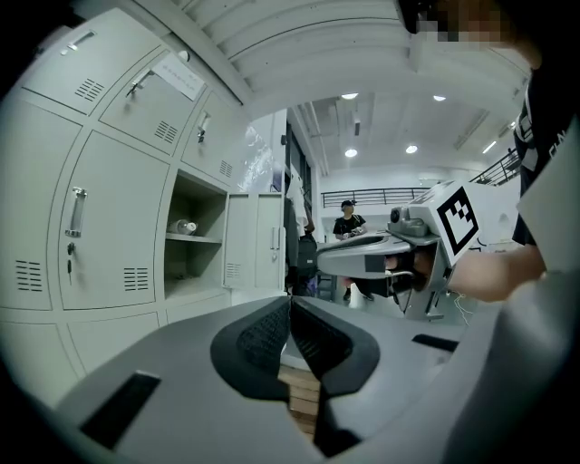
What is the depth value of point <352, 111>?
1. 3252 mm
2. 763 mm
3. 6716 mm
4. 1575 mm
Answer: 1
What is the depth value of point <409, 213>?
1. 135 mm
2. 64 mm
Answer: 1
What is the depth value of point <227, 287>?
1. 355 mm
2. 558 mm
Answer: 2
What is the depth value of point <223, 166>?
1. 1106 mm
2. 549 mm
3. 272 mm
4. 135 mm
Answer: 2
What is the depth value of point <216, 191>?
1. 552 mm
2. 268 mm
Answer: 1
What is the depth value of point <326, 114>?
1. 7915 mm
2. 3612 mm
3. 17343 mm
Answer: 2
